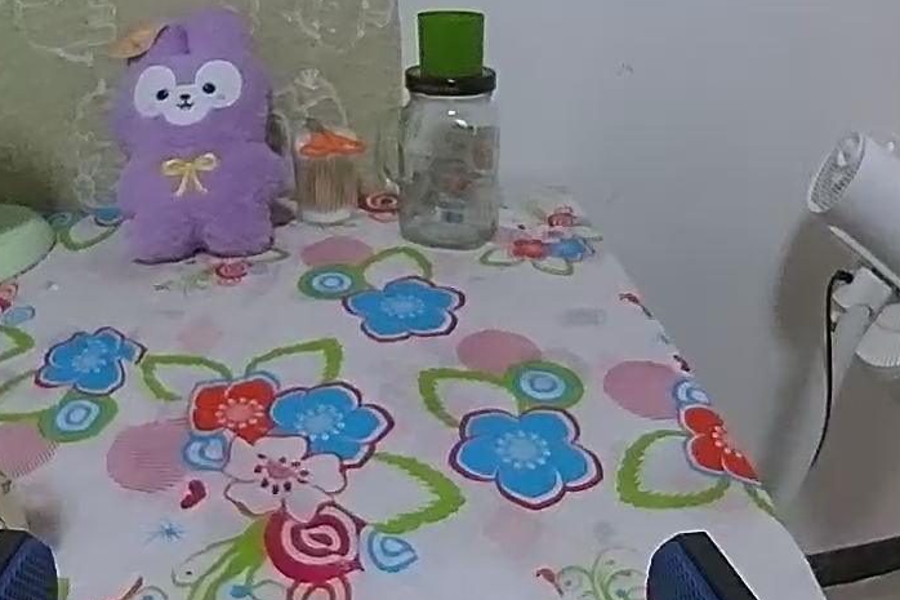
Prompt: With columns numbered from the right edge, is the column shift that would bring the purple plush toy to the centre positive or negative?
1: positive 2: negative
Response: 2: negative

Prompt: Swinging the camera right or left: which one points it more away from the purple plush toy?
1: right 2: left
Response: 1: right

